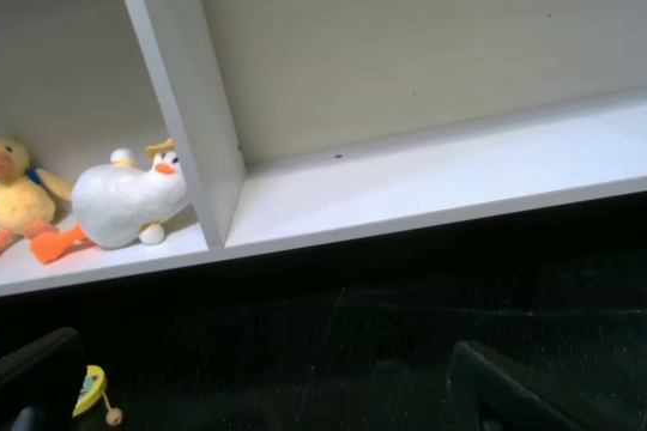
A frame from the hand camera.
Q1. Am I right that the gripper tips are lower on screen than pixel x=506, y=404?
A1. no

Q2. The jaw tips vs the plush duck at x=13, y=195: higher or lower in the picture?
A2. lower

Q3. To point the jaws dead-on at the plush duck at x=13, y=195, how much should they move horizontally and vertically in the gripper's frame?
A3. left by 28.3 centimeters; down by 10.3 centimeters

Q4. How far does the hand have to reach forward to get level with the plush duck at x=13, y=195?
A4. ~30.3 centimeters

